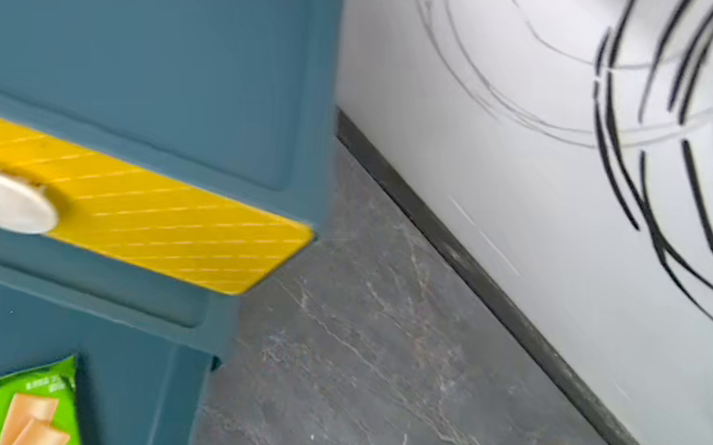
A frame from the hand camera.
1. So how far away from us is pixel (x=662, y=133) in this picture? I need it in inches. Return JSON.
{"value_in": 17}
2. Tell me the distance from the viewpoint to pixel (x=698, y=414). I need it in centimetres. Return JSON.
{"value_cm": 51}
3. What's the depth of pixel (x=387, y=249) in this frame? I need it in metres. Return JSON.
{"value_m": 0.48}
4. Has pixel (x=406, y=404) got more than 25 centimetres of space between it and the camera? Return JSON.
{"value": true}
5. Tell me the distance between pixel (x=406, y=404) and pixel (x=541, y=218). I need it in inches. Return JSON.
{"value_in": 6}
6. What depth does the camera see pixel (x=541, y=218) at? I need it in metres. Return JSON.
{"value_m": 0.50}
